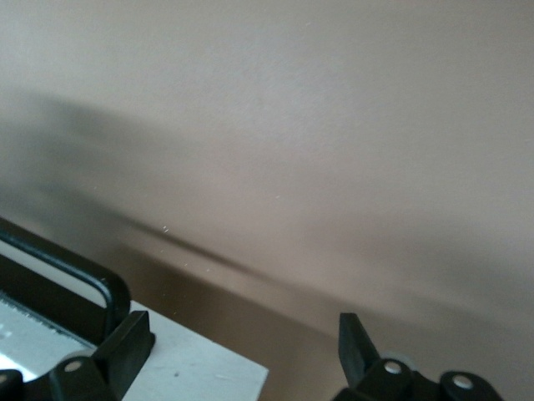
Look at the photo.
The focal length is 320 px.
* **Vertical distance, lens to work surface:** 285 mm
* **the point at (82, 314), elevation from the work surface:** 143 mm
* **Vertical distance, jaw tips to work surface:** 138 mm
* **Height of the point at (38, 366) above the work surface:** 163 mm
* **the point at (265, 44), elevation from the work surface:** 0 mm
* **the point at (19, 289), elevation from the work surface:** 145 mm
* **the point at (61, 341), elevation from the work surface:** 149 mm
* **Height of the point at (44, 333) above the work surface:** 150 mm
